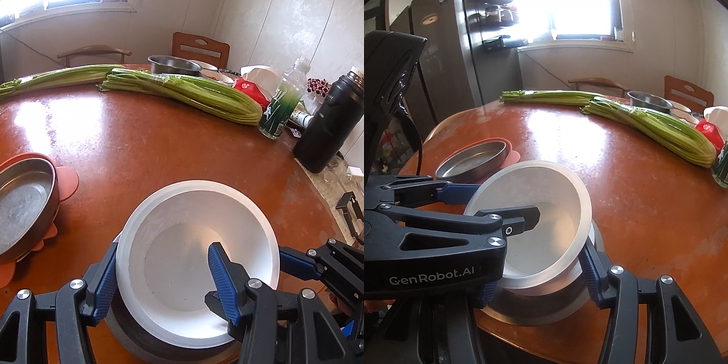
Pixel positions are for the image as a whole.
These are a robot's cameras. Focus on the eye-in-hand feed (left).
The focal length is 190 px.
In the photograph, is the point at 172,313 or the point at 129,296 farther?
the point at 172,313

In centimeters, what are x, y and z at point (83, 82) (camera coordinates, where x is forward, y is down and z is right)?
(41.4, -27.4, -25.5)

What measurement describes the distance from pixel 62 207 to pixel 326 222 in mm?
454

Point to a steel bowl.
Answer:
(172, 65)

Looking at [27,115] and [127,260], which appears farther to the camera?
[27,115]

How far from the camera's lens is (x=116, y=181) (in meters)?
0.241

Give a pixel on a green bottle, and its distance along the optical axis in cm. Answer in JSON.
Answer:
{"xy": [281, 107], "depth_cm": 38.0}

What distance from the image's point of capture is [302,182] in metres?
0.361

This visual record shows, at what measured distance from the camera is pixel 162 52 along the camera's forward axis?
1.156 metres

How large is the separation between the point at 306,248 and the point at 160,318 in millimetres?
265

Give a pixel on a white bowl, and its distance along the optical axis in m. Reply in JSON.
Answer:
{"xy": [200, 228], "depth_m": 0.157}

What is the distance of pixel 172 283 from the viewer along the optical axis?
0.137 m

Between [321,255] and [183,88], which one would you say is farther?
[183,88]

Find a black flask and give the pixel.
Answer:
(331, 123)

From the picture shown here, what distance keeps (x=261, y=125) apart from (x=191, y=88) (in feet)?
0.632

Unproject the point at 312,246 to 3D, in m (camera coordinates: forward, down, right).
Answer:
(0.253, 0.102, 0.222)

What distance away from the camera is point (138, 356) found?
89mm

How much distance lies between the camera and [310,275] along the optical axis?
101mm

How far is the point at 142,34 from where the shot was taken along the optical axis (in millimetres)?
999

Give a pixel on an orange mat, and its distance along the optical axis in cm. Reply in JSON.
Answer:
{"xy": [67, 181], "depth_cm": 17.9}

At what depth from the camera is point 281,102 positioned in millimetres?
373

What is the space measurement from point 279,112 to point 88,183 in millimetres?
423

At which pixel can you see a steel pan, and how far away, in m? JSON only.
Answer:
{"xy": [10, 209], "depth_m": 0.148}
